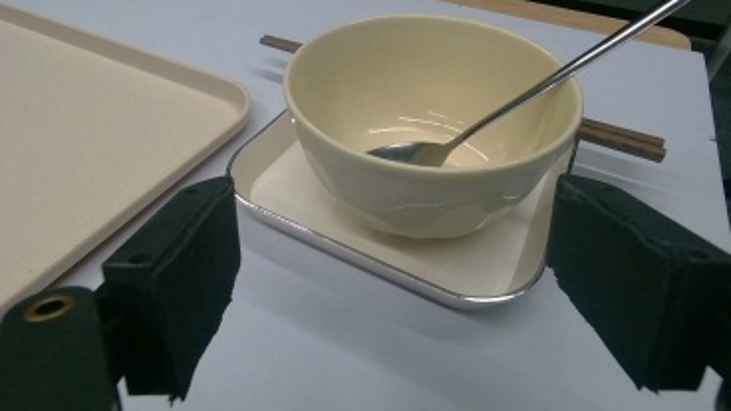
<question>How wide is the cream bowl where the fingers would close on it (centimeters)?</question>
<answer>10.1</answer>
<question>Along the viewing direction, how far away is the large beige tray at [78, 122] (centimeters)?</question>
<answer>26.1</answer>
